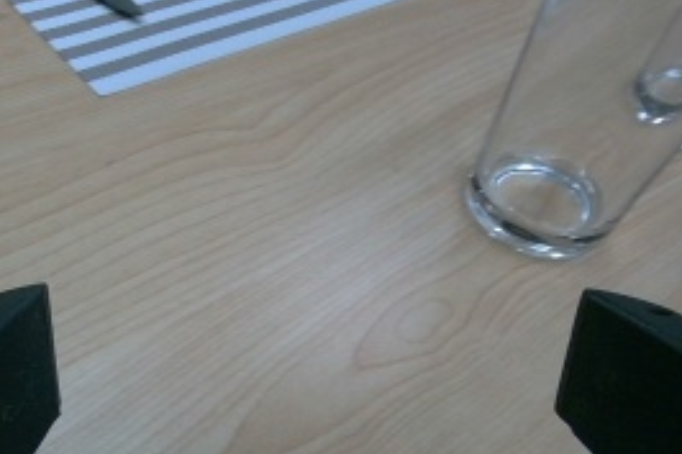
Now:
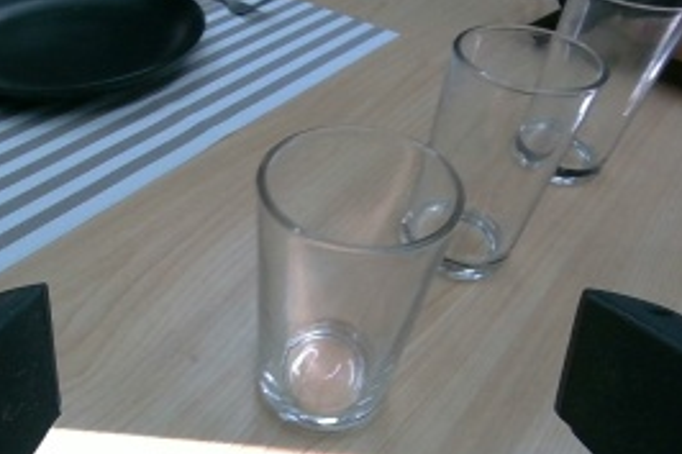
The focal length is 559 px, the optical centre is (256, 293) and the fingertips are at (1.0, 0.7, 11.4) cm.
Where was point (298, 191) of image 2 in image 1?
out of view
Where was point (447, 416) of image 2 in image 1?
[676, 271]
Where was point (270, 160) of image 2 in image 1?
out of view
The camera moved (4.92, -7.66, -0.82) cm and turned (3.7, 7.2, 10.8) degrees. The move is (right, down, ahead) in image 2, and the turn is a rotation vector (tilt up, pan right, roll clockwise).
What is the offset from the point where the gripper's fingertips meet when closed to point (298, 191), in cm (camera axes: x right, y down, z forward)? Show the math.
Same point in image 1: out of view, so can't triangulate
Depth ≈ 20.2 cm
Right of the camera = (x − centre x) × depth ÷ focal length = (298 − 256) × 20.2 ÷ 559 = 1.5 cm
Down from the camera = (y − centre y) × depth ÷ focal length = (191 − 293) × 20.2 ÷ 559 = -3.7 cm
From the fingertips = (right, down, depth) − fingertips = (1.5, -3.7, 20.2) − (1.0, 0.7, 11.4) = (0.5, -4.4, 8.8) cm
Would closing now pinch that exact spot? no
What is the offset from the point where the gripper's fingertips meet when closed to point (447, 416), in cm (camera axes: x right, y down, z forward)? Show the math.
Same point in image 1: (676, 271)
Lens distortion: small
Corrected for the turn = (676, 271) rotated by (-3.7, -7.2, -10.8) degrees = (567, 242)
Parallax in y = 242 − 416 = -174 px
Pixels from centre = 242 − 293 = -51 px
Depth = (focal length × move down − pixels from centre × move ahead) ÷ parallax = (559 × (-7.66) − (-51) × (-0.82)) ÷ (-174) = (-4281.94 − 41.82) ÷ (-174) = -4323.76 ÷ (-174) = 24.8 cm
Right of the camera = (x − centre x) × depth ÷ focal length = (447 − 256) × 24.8 ÷ 559 = 8.5 cm
Down from the camera = (y − centre y) × depth ÷ focal length = (416 − 293) × 24.8 ÷ 559 = 5.5 cm
From the fingertips = (right, down, depth) − fingertips = (8.5, 5.5, 24.8) − (1.0, 0.7, 11.4) = (7.5, 4.8, 13.4) cm
Would closing now pinch that exact spot? no
